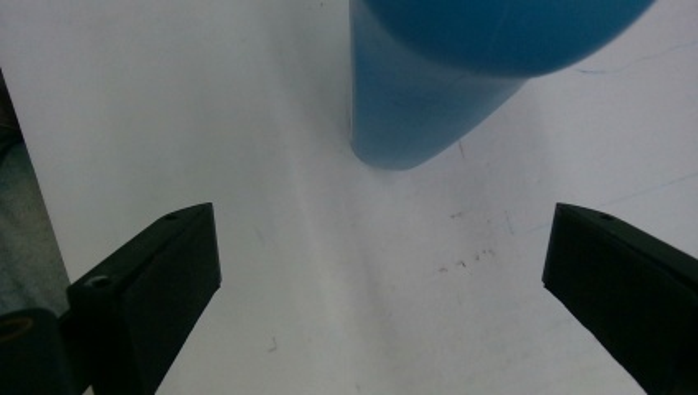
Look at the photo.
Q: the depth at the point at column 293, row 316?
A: 8.0 inches.
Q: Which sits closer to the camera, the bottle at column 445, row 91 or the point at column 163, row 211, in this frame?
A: The bottle at column 445, row 91.
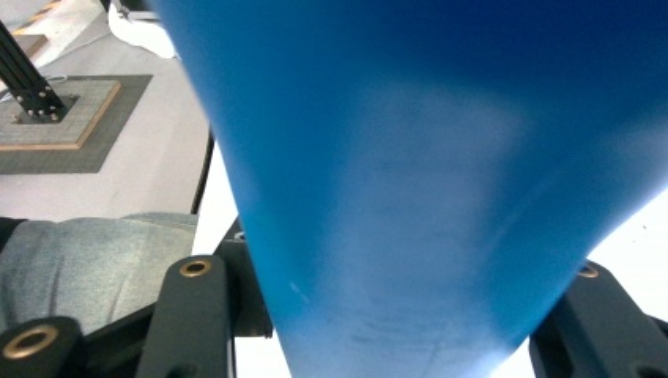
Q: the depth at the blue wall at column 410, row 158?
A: 1.7 inches.
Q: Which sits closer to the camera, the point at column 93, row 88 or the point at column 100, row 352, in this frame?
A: The point at column 100, row 352.
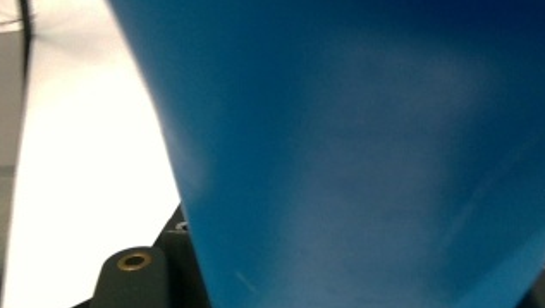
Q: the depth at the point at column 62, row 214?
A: 11.1 inches.
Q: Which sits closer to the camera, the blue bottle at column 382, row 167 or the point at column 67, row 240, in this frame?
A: The blue bottle at column 382, row 167.
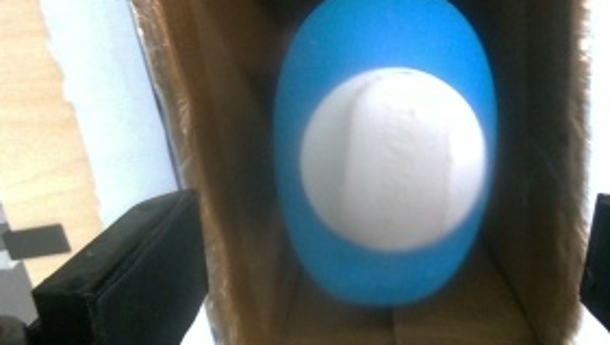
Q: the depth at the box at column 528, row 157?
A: 5.0 inches.
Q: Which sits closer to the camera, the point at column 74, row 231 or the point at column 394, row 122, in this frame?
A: The point at column 394, row 122.
